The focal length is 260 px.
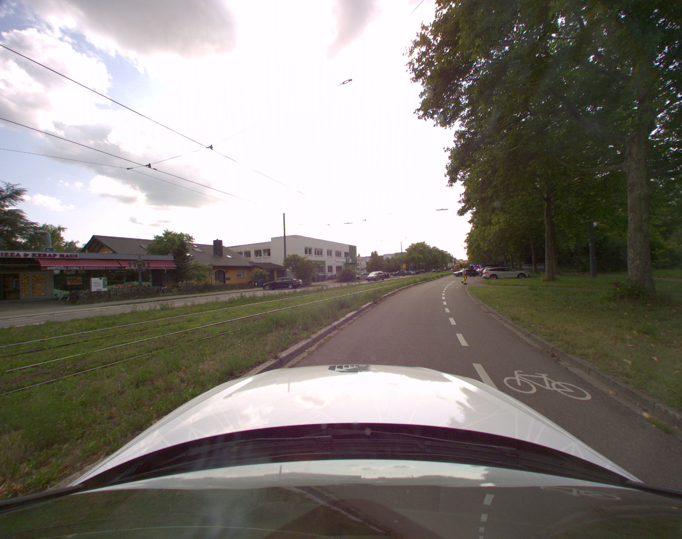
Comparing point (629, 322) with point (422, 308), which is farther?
point (422, 308)

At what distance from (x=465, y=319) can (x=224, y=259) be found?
134ft

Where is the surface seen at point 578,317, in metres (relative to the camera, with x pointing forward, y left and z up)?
(6.56, -5.99, -1.24)

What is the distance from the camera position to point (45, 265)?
19.7 m

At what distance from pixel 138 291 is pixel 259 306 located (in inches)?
666

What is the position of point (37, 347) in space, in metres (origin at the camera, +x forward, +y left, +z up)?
(6.27, 7.57, -1.91)

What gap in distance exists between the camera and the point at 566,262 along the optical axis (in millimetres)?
46811

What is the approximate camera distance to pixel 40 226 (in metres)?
44.0

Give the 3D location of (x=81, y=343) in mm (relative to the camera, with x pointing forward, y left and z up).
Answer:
(6339, 6559, -1845)

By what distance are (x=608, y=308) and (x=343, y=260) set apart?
6134 cm

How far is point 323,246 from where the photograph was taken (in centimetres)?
5942

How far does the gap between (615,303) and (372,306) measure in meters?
7.76

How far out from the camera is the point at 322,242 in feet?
195

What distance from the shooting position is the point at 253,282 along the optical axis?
119ft

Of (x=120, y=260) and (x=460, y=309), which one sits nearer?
(x=460, y=309)

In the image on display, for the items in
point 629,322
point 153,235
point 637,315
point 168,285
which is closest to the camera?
point 629,322

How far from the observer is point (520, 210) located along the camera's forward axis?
97.2ft

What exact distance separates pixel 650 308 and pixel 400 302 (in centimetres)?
763

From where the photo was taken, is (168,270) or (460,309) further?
(168,270)

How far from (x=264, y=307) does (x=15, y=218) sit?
158ft

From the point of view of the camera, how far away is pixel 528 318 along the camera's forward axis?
6.87 metres

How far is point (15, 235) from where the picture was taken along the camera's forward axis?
35262mm

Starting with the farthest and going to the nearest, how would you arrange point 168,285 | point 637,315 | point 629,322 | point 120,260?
point 168,285
point 120,260
point 637,315
point 629,322
